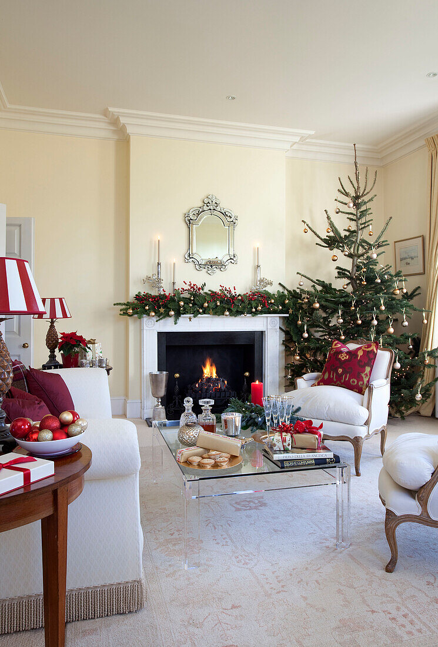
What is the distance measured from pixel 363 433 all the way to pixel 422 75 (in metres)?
3.14

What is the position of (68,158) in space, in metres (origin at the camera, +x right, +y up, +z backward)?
(-1.59, 1.74, -4.78)

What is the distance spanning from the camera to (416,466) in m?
1.87

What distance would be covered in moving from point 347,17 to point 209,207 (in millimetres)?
2249

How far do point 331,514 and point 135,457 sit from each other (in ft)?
4.49

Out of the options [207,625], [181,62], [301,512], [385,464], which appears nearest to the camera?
[207,625]

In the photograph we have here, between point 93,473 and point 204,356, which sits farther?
point 204,356

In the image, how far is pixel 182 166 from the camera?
16.2 feet

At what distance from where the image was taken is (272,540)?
2172mm

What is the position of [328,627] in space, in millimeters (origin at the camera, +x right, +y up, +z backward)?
(372, -1035, -1543)

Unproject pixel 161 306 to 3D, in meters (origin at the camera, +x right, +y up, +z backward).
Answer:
(-0.60, 0.18, -4.68)

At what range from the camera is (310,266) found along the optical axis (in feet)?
18.1

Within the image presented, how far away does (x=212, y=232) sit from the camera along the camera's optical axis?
16.5ft

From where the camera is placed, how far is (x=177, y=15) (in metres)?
3.19

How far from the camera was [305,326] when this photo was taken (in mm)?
4836

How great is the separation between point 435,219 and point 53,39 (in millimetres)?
3944

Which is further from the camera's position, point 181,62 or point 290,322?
point 290,322

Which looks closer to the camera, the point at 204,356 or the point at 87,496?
the point at 87,496

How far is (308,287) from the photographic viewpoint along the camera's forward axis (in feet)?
17.9

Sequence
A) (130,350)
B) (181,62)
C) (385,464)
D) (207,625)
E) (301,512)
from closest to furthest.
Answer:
(207,625)
(385,464)
(301,512)
(181,62)
(130,350)

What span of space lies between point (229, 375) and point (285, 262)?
1.50m

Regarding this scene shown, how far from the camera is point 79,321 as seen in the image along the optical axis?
482 centimetres

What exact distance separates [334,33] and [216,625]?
12.4ft
